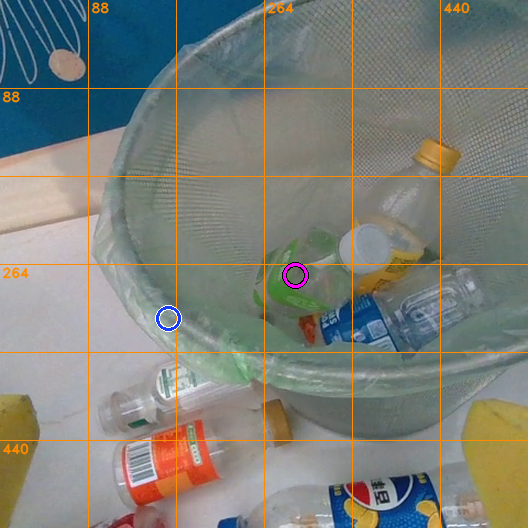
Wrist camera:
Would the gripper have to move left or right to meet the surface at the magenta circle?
That's right.

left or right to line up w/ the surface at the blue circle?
left

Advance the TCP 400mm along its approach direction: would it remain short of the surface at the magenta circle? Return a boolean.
false

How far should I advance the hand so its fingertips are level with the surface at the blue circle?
79mm more.

